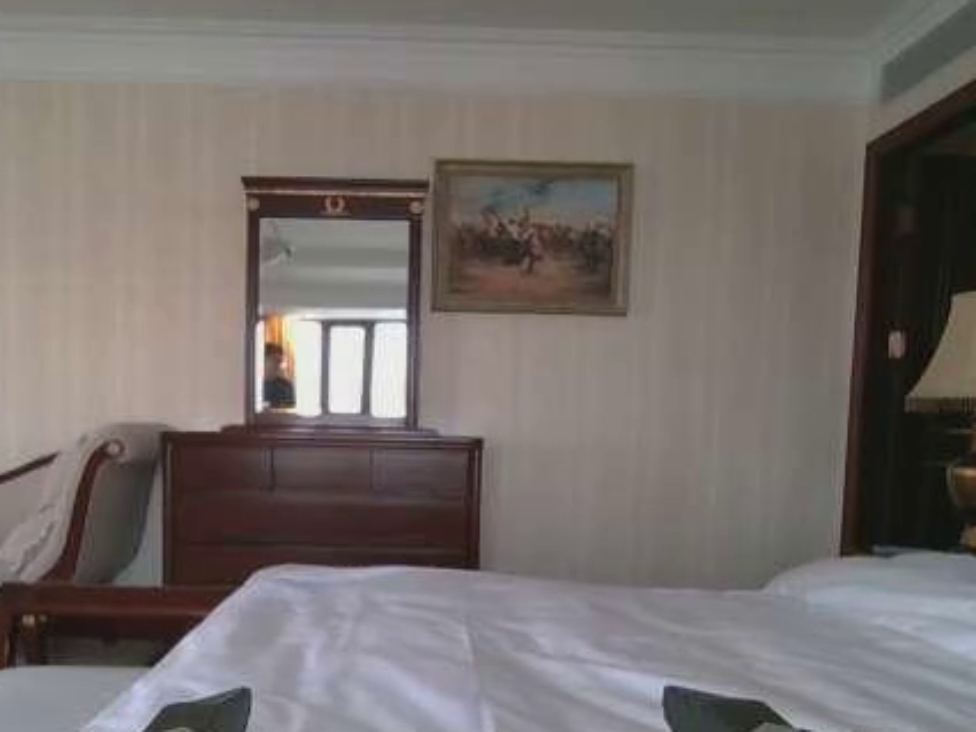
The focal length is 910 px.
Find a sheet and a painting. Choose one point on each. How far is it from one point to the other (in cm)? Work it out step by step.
Sheet: at (393, 671), depth ≈ 108.3 cm
Painting: at (531, 235), depth ≈ 366.1 cm
Offset in the image plane ≈ 137.8 cm
Depth offset = 366.1 - 108.3 = 257.8 cm
Distance = √(offset in the image plane² + depth offset²) = √(137.8² + 257.8²) = 292.3 cm
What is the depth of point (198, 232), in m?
3.655
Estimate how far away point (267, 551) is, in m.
3.276
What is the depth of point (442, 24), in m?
3.528
